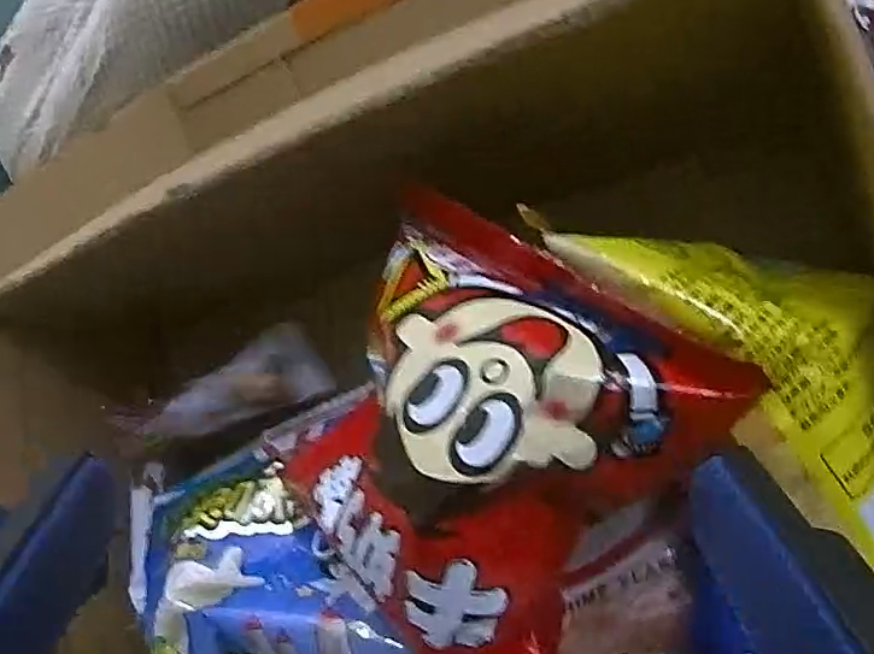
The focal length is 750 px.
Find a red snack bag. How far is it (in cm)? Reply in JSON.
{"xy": [509, 370], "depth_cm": 12.5}
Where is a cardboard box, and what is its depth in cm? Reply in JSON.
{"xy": [690, 87], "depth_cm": 17.4}
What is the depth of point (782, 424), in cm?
12.4
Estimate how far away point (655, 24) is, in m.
0.142
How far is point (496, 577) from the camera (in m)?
0.121
